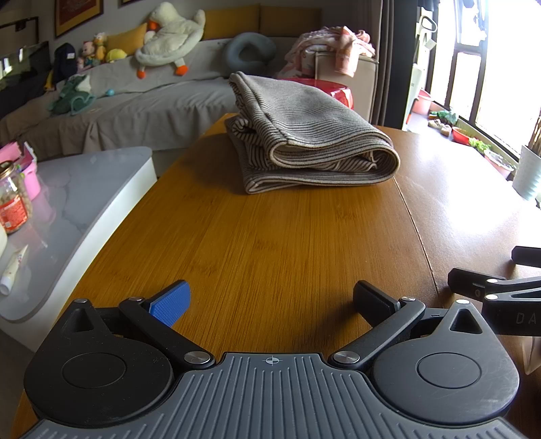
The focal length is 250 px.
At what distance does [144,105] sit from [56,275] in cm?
96.5

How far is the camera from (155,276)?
6.35 inches

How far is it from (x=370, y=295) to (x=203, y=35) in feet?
5.796

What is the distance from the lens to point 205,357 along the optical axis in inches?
2.47

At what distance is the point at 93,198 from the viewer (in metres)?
0.444

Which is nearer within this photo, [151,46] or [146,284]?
[146,284]

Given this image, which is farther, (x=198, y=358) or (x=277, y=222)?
(x=277, y=222)

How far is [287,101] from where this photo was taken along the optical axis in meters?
0.282

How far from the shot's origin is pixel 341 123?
0.781ft

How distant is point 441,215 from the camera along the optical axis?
8.50 inches

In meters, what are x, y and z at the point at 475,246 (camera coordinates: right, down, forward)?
(0.194, 0.022, 0.181)

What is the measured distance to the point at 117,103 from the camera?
1090mm

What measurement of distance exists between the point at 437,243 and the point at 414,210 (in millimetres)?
47

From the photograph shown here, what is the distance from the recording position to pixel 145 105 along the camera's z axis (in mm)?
972

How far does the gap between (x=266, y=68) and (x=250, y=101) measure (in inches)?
48.68

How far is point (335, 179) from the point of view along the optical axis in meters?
0.242

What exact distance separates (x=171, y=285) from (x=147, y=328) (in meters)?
0.045

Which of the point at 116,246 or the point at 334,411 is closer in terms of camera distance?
the point at 334,411

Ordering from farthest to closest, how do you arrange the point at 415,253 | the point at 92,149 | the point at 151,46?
1. the point at 151,46
2. the point at 92,149
3. the point at 415,253

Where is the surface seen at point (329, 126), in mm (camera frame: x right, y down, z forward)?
(58, -96, 235)

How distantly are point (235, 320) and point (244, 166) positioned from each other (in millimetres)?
163

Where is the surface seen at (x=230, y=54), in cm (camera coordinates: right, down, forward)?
(-23.2, -95.2, 118.4)

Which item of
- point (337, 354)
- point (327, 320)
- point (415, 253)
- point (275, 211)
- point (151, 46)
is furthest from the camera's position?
point (151, 46)
